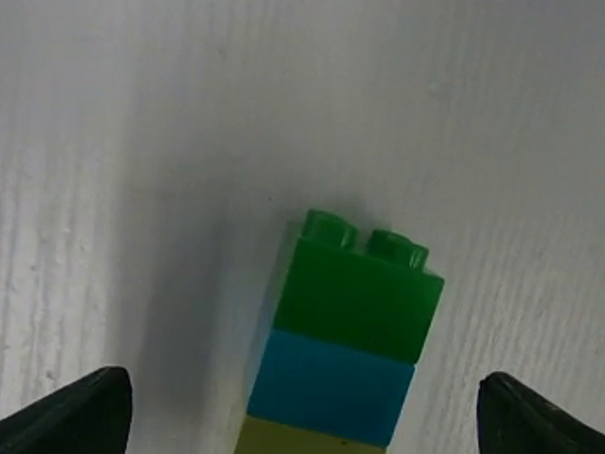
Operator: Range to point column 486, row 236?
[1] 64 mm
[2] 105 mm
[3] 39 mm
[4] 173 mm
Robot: 4
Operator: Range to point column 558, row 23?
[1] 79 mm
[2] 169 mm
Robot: 2
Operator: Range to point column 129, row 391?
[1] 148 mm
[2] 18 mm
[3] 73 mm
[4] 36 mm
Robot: 1
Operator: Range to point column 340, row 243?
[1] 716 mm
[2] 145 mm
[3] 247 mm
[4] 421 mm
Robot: 2
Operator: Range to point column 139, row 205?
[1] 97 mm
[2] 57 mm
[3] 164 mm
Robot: 3
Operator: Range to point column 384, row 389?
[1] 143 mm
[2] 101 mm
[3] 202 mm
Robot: 1
